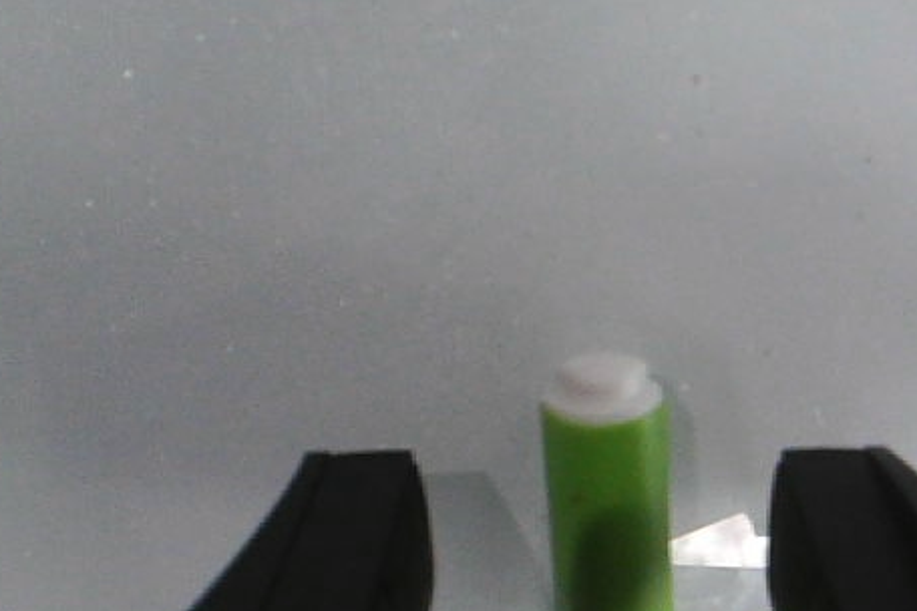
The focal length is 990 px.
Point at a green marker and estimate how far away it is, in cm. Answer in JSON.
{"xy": [606, 423], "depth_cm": 11.9}
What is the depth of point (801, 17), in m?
0.124
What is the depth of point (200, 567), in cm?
13.6
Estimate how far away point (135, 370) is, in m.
0.132
